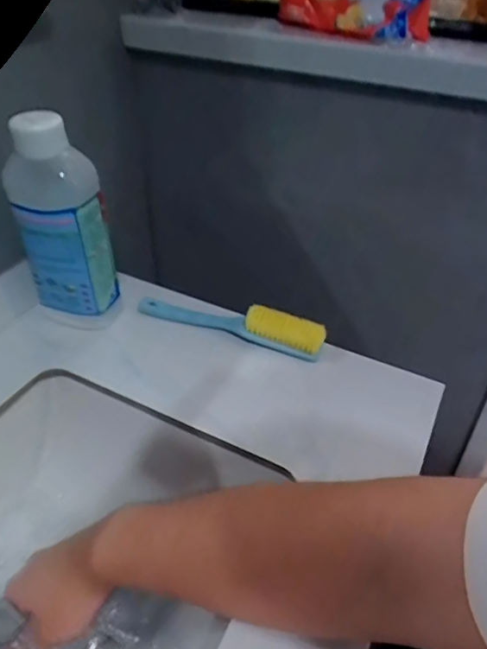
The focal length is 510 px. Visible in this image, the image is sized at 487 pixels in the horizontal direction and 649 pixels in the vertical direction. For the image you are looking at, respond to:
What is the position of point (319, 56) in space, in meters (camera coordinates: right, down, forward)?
(0.083, -0.296, 0.556)

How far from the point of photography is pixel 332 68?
56.3 centimetres

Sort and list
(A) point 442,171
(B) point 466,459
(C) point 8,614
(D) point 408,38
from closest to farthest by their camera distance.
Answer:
(C) point 8,614
(D) point 408,38
(A) point 442,171
(B) point 466,459

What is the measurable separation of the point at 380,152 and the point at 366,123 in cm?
5.0

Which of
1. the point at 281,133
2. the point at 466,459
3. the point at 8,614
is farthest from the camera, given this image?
the point at 466,459

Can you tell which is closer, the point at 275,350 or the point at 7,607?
the point at 7,607

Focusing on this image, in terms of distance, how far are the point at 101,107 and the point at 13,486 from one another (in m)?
0.51

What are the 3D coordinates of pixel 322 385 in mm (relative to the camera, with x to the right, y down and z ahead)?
(84, 65, 547)

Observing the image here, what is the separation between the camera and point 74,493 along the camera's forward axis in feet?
1.84

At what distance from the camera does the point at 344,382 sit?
1.810ft

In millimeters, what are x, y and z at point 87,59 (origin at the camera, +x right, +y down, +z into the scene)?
(-213, -361, 692)

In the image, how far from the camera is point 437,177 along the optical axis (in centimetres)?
64.2

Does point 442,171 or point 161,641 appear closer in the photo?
point 161,641

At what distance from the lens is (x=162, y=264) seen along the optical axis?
0.86 m

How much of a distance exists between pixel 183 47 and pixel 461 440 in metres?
0.69

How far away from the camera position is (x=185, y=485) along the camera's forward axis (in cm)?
51.1

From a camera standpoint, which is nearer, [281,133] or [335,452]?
[335,452]

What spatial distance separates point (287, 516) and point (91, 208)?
36.3cm

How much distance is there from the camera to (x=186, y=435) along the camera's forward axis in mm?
515

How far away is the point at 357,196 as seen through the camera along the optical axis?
75.2cm

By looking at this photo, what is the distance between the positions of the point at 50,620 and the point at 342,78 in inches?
23.19

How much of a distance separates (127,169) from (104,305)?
0.947ft

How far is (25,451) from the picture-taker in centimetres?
55.5
